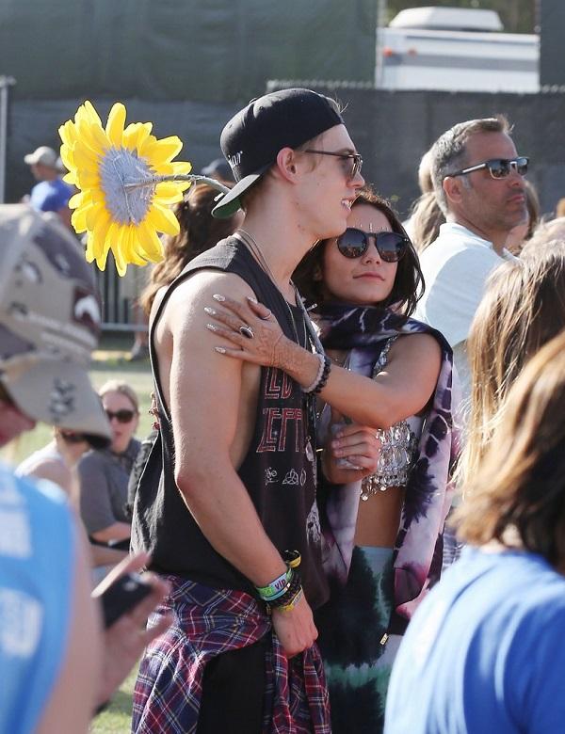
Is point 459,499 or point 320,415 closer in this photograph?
point 320,415

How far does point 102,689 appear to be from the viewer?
301 cm

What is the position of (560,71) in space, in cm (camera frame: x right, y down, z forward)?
(284, -302, 2391)

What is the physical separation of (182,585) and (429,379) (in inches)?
41.9

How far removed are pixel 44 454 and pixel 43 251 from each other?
6.04 meters

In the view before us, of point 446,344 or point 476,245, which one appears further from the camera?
point 476,245

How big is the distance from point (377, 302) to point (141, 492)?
116cm

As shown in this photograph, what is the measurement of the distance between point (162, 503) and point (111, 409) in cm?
566

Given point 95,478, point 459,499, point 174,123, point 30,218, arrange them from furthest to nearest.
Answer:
point 174,123, point 95,478, point 459,499, point 30,218

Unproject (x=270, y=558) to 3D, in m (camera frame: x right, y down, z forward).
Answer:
(-0.03, 0.41, 5.02)

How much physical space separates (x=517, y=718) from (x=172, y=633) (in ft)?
7.49

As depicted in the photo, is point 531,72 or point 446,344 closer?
point 446,344

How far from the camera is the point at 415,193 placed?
21.9 m

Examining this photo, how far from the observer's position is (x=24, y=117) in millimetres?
27882

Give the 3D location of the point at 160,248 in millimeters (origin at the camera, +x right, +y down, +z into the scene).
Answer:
(-323, -313, 6202)

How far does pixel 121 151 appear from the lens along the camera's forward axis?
6.09 meters

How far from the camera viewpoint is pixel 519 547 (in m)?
3.14

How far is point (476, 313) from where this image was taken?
16.3 feet

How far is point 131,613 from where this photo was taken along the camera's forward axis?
10.4 ft

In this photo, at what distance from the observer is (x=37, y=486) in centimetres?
245

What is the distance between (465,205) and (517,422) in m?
5.14

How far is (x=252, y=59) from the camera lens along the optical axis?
28263 mm

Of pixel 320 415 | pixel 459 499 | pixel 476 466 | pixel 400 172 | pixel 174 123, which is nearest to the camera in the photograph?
pixel 476 466
